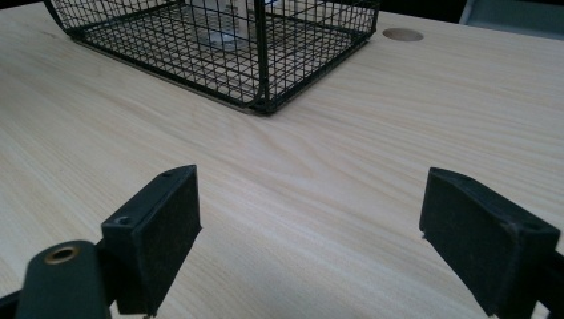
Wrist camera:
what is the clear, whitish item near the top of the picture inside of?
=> the black wire basket
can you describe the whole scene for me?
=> it's a close view across a light wood-grain surface, with two dark gripper fingers reaching in from the lower left and lower right. a black wire container stands near the top, partly cut off by the frame, with something clear and whitish inside. the surface between the fingers is empty.
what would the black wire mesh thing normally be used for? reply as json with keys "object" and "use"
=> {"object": "wire basket", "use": "holding and carrying or storing items"}
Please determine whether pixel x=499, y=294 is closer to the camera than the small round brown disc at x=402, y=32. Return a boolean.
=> True
